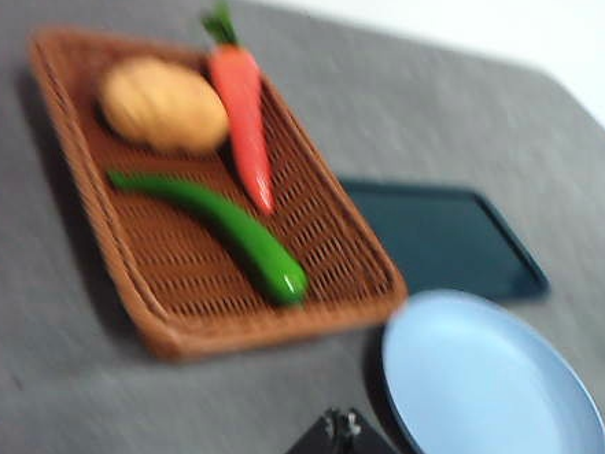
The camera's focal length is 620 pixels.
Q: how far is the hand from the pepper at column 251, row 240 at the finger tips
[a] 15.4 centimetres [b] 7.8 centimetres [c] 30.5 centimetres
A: c
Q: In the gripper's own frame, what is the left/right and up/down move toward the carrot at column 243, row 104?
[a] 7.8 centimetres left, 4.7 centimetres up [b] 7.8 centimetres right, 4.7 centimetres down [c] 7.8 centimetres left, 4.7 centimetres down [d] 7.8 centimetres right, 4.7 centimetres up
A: a
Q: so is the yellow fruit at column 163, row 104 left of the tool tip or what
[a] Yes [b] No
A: a
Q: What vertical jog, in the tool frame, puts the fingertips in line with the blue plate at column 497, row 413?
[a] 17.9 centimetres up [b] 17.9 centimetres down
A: b
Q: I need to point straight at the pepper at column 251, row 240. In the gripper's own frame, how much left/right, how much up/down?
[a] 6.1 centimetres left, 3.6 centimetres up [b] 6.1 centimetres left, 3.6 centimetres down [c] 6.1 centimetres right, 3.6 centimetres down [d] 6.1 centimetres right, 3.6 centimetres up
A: b
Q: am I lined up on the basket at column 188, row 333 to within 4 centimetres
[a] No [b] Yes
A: a
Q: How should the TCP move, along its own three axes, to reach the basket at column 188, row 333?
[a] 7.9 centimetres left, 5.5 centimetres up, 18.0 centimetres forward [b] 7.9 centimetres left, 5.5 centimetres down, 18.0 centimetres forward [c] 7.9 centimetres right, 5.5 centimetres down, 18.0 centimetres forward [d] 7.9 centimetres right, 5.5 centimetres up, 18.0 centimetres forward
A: b
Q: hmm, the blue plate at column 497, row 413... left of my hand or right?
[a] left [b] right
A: b
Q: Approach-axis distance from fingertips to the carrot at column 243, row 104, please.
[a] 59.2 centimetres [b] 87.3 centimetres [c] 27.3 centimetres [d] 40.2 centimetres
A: d
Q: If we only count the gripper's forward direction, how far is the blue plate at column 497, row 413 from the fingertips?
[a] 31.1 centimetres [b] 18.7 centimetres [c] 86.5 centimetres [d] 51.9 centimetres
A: a
